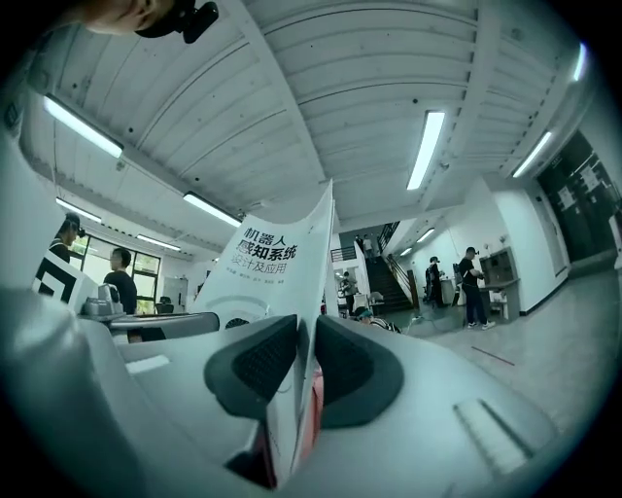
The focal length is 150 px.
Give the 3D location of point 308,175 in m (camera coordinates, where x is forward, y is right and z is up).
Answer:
(1.996, -0.001, 0.978)

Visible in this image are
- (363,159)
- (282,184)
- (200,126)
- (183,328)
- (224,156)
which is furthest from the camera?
(282,184)

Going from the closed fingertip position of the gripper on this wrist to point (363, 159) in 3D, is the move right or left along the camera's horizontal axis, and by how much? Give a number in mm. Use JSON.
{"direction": "right", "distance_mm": 753}

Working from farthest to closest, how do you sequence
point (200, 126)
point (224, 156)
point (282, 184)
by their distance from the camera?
point (282, 184), point (224, 156), point (200, 126)

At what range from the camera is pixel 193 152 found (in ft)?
4.38

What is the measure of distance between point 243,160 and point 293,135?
2.346 feet

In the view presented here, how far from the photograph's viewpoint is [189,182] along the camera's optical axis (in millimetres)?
1734

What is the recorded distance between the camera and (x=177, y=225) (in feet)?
8.74

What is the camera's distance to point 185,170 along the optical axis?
5.043 feet

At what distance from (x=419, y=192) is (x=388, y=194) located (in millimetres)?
687

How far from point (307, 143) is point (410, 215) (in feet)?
8.66

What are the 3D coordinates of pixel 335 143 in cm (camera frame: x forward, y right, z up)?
(153.3, 32.1, 118.9)

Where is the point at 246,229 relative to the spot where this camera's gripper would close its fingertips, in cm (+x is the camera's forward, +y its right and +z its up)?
(7.7, -7.4, 7.2)

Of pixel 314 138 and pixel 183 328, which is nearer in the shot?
pixel 183 328

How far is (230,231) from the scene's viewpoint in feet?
10.60

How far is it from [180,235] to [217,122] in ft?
10.35

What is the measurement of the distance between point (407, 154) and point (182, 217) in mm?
4095

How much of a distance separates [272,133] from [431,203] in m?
3.31

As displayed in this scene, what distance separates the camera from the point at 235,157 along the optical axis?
61.15 inches

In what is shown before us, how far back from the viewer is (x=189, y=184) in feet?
5.73

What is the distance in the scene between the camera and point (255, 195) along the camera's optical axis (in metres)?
2.28

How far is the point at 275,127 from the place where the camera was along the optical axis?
1290 mm

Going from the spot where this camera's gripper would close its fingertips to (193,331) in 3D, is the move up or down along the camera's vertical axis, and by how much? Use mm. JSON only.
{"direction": "down", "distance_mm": 22}

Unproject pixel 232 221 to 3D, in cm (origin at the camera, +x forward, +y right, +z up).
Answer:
(229.0, -126.8, 37.8)

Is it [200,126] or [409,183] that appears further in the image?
[409,183]

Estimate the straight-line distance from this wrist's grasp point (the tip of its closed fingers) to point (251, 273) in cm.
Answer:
7.6

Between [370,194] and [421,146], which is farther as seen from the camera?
[370,194]
